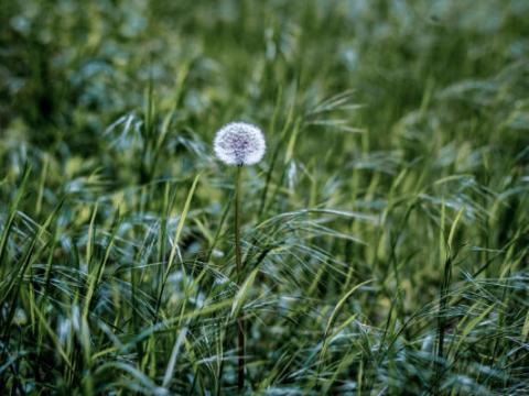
please estimate depth for the dandelion stem @ [239, 279]
Answer in cm. Tell me briefly.
Estimated at 67.0cm.
What's the depth to the white dandelion puff @ [239, 144], in cm? Tell me briefly.
Roughly 65.1cm from the viewpoint.
i need the depth for the surface at [217, 330]
Answer in cm. Answer in a sentence.
I'd estimate 65.1cm.
